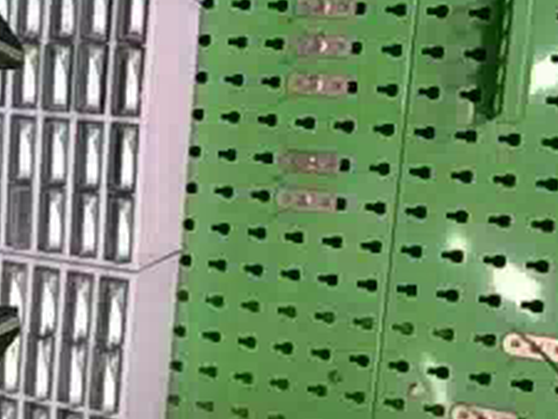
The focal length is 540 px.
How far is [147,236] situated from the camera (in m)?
0.614

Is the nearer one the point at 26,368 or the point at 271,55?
the point at 26,368

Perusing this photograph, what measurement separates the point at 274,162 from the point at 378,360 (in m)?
0.290

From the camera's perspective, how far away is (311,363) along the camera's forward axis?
72.1 centimetres

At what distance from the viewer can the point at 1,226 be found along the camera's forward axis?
1.981ft

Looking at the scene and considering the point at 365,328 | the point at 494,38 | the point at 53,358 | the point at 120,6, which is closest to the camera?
the point at 120,6

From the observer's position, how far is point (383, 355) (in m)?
0.705

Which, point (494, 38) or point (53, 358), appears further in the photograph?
point (494, 38)

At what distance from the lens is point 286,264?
0.715 metres

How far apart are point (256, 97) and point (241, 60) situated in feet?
0.176

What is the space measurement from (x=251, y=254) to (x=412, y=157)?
243 millimetres

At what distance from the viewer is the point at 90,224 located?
587mm

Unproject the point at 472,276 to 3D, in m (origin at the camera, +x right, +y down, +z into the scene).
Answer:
(0.239, 0.082, 0.680)

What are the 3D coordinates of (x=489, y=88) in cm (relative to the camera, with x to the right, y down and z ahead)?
(25.4, -14.8, 65.4)

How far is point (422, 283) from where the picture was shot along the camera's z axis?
69.0 cm

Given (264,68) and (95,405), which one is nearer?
(95,405)

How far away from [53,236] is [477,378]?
556 millimetres

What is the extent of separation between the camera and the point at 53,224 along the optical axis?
0.594 meters

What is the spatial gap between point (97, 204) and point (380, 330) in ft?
1.268

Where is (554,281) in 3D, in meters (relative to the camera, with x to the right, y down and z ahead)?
(0.331, 0.086, 0.666)

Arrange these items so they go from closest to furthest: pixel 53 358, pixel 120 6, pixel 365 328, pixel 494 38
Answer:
1. pixel 120 6
2. pixel 53 358
3. pixel 494 38
4. pixel 365 328

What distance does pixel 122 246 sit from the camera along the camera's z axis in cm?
58.6

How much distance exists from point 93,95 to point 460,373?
1.820 feet
